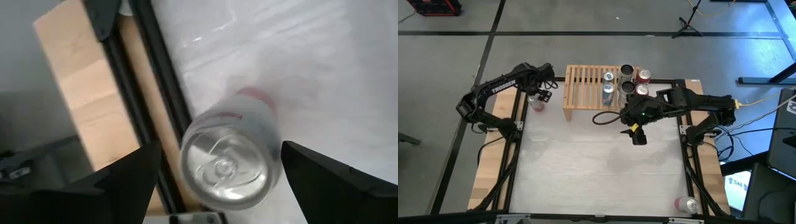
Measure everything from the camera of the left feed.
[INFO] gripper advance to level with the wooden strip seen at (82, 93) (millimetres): 185
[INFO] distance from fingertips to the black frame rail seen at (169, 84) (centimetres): 15
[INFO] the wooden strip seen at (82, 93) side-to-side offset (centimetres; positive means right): -18
